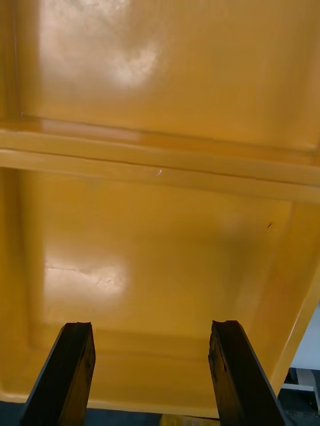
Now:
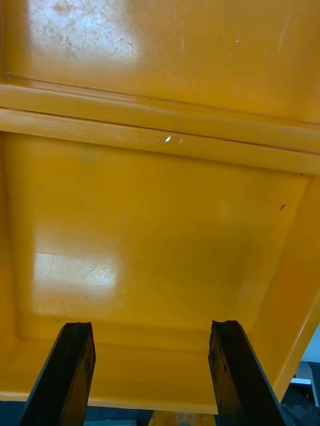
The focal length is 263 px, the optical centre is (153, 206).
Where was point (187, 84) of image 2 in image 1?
[180, 119]
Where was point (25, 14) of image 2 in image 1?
[37, 65]
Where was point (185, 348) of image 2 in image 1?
[184, 355]
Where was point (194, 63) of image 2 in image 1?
[185, 101]
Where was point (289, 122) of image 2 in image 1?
[272, 150]
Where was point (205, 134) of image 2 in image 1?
[192, 169]
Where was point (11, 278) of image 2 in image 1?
[25, 291]
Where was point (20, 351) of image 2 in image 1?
[32, 357]
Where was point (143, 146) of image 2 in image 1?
[139, 179]
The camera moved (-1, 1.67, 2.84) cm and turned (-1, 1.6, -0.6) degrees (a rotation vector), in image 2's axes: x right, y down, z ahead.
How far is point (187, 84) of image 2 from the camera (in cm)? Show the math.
Same point in image 1: (180, 119)
Lens distortion: small
With the camera's turn undone = (180, 119) rotated by (1, -1.6, 0.6) degrees = (174, 114)
Shift in y = 114 - 84 = 30 px
Pixels from centre = 114 - 206 = -92 px
Depth = (focal length * move down - pixels from centre * move ahead) / shift = (263 * 1.67 - (-92) * 2.84) / 30 = (439.21 - (-261.28)) / 30 = 700.49 / 30 = 23.3 cm
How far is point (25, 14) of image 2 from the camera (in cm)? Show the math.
Same point in image 1: (37, 65)
Lens distortion: small
With the camera's turn undone = (37, 65) rotated by (1, -1.6, 0.6) degrees = (28, 56)
Shift in y = 56 - 14 = 42 px
Pixels from centre = 56 - 206 = -150 px
Depth = (focal length * move down - pixels from centre * move ahead) / shift = (263 * 1.67 - (-150) * 2.84) / 42 = (439.21 - (-426)) / 42 = 865.21 / 42 = 20.6 cm
